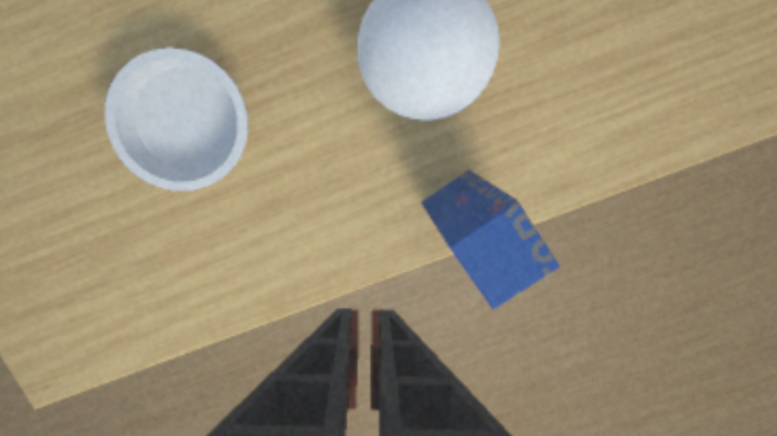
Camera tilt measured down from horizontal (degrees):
75°
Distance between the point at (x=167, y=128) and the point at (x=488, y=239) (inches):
6 inches
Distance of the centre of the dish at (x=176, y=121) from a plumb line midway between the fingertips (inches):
4 inches
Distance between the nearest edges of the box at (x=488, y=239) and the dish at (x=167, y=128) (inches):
3 inches
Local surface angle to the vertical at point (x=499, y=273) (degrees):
90°
